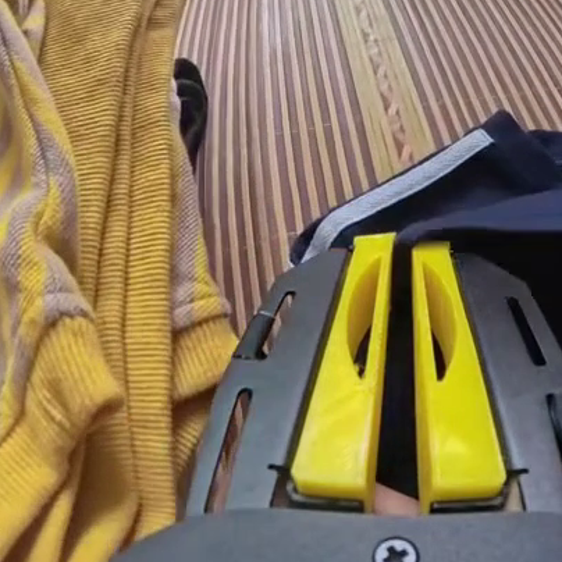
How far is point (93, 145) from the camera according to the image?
0.148 metres

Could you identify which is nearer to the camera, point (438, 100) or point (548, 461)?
point (548, 461)

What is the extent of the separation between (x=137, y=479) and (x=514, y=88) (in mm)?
319

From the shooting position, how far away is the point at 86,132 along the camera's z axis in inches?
5.85

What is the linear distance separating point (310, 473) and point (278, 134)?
0.806 ft

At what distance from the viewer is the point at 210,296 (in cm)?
15.2

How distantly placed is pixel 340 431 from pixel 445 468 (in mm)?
21

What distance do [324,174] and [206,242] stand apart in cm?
8.9

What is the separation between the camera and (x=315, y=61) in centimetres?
28.5

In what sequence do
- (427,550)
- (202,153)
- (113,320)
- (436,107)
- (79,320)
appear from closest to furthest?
(427,550) < (79,320) < (113,320) < (436,107) < (202,153)

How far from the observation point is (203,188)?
0.279 m

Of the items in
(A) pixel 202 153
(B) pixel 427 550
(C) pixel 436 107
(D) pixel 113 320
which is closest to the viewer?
(B) pixel 427 550

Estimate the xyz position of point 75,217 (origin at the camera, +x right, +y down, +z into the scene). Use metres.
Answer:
(-0.072, -0.020, 0.129)

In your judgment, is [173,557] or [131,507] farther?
[131,507]

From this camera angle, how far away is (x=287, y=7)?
321mm

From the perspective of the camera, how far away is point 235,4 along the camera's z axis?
1.144 ft

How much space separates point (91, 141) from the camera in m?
0.148

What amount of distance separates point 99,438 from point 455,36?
1.133 feet

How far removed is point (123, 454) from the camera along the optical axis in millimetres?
117

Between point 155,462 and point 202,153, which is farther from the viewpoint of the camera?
point 202,153

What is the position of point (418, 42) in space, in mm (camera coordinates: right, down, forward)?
(99, -193, 265)

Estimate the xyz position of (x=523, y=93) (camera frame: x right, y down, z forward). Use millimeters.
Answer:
(170, -140, 227)

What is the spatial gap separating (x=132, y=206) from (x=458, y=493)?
0.488ft
